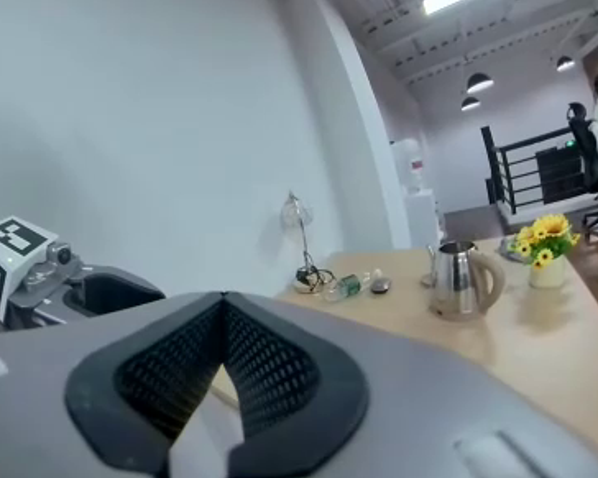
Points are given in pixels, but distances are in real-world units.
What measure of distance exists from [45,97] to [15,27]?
0.830 ft

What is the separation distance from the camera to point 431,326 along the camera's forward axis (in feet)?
2.140

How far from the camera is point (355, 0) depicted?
203.6 centimetres

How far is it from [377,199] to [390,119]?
2392 millimetres

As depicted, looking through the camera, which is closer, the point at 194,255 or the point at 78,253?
the point at 78,253

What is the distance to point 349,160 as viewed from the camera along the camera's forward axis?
157.0 centimetres

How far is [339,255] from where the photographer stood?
142.1 cm

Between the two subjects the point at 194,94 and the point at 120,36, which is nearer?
the point at 120,36

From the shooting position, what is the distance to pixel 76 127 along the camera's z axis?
0.418 m

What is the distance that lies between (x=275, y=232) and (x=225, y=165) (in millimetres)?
366

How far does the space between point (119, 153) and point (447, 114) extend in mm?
6734

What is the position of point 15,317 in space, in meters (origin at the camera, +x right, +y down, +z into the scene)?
(-0.239, 0.094, 0.135)

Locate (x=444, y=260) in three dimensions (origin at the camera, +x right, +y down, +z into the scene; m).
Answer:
(0.374, 0.066, 0.647)

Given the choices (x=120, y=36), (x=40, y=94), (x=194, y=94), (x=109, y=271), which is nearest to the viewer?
(x=109, y=271)

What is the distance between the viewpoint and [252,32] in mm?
1025

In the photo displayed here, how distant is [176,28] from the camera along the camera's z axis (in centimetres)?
64.7

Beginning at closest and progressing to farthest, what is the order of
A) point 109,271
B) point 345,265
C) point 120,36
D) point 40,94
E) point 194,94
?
1. point 109,271
2. point 40,94
3. point 120,36
4. point 194,94
5. point 345,265

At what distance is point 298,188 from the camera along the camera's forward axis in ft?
4.067

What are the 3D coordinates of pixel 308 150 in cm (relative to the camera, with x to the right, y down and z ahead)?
(6.5, -48.8, 135.0)

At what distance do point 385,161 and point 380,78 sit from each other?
2.582 metres

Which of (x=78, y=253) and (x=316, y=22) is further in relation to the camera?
(x=316, y=22)

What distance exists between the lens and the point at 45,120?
347mm

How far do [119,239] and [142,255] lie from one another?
8.1 centimetres
